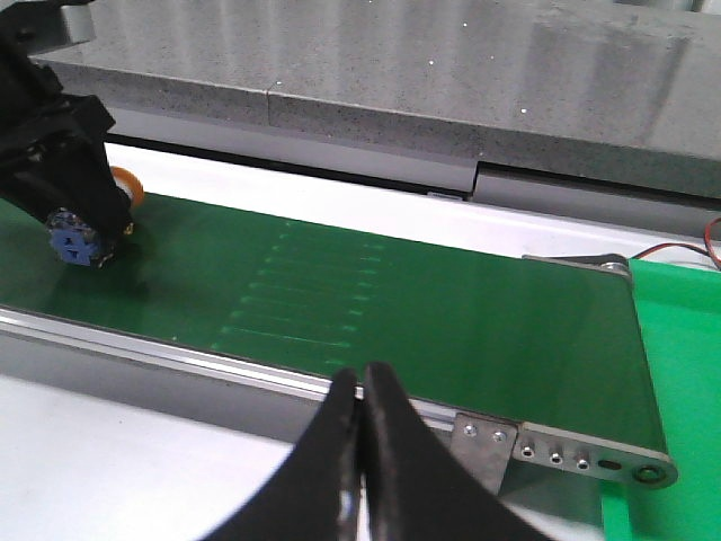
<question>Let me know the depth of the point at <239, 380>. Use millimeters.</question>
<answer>336 mm.</answer>
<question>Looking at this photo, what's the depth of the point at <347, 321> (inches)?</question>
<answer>14.1 in.</answer>
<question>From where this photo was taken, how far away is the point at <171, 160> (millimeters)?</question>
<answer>654 mm.</answer>
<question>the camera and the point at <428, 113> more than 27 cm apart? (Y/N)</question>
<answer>Y.</answer>
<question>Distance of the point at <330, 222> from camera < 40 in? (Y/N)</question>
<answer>Y.</answer>
